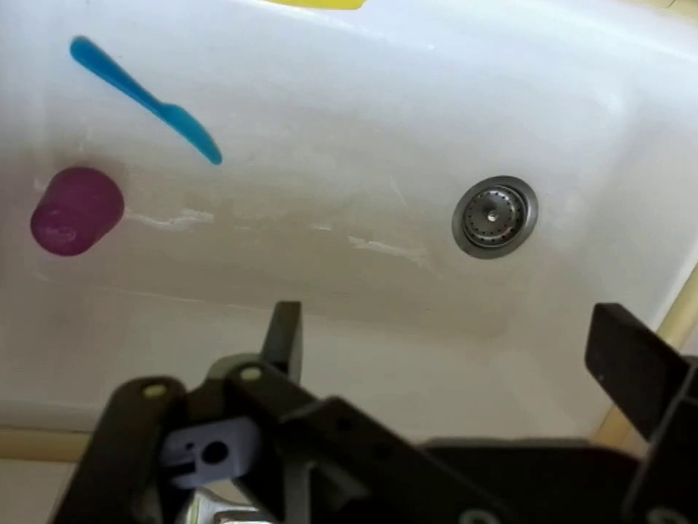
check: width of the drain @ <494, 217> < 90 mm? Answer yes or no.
No.

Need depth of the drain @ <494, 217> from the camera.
673 mm.

